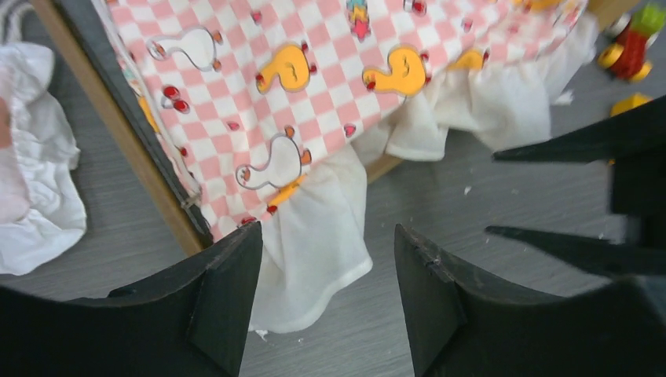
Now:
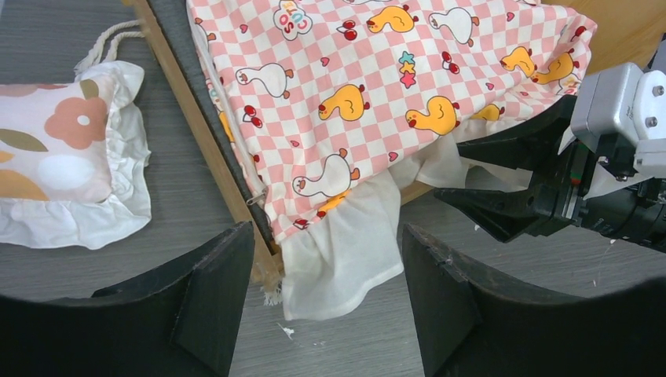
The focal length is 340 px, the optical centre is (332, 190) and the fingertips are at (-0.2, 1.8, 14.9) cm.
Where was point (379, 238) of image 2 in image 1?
[339, 233]
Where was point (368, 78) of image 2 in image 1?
[311, 32]
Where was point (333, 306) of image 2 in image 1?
[291, 320]
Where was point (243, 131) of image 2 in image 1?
[165, 120]
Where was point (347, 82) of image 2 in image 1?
[286, 40]
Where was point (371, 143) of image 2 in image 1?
[322, 116]
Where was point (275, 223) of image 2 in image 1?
[214, 228]
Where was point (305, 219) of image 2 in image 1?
[253, 217]
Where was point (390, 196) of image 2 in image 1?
[353, 177]
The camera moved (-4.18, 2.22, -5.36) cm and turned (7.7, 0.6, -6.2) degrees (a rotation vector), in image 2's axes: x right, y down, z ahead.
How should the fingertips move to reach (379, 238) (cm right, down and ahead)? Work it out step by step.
In image 1: (339, 233)
Lens distortion: small
Without the rotation = (339, 233) rotated by (-7.7, -0.6, 6.2) degrees = (328, 281)
Shift in x = 328 − 379 = -51 px
Pixels from centre = 328 − 332 = -4 px
Depth = (focal length × move right − pixels from centre × move ahead) ÷ shift = (340 × (-4.18) − (-4) × (-5.36)) ÷ (-51) = (-1421.2 − 21.44) ÷ (-51) = -1442.64 ÷ (-51) = 28.3 cm
Right of the camera = (x − centre x) × depth ÷ focal length = (379 − 332) × 28.3 ÷ 340 = 3.9 cm
Down from the camera = (y − centre y) × depth ÷ focal length = (238 − 190) × 28.3 ÷ 340 = 4.0 cm
From the fingertips = (right, down, depth) − fingertips = (3.9, 4.0, 28.3) − (-0.2, 1.8, 14.9) = (4.1, 2.2, 13.4) cm
Between the fingers? no
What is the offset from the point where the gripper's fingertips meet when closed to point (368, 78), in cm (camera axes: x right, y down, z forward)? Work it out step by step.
In image 1: (311, 32)
Lens distortion: small
Without the rotation = (311, 32) rotated by (-7.7, -0.6, 6.2) degrees = (323, 83)
Shift in x = 323 − 368 = -45 px
Pixels from centre = 323 − 332 = -9 px
Depth = (focal length × move right − pixels from centre × move ahead) ÷ shift = (340 × (-4.18) − (-9) × (-5.36)) ÷ (-45) = (-1421.2 − 48.24) ÷ (-45) = -1469.44 ÷ (-45) = 32.7 cm
Right of the camera = (x − centre x) × depth ÷ focal length = (368 − 332) × 32.7 ÷ 340 = 3.5 cm
Down from the camera = (y − centre y) × depth ÷ focal length = (78 − 190) × 32.7 ÷ 340 = -10.8 cm
From the fingertips = (right, down, depth) − fingertips = (3.5, -10.8, 32.7) − (-0.2, 1.8, 14.9) = (3.7, -12.6, 17.8) cm
Between the fingers? no
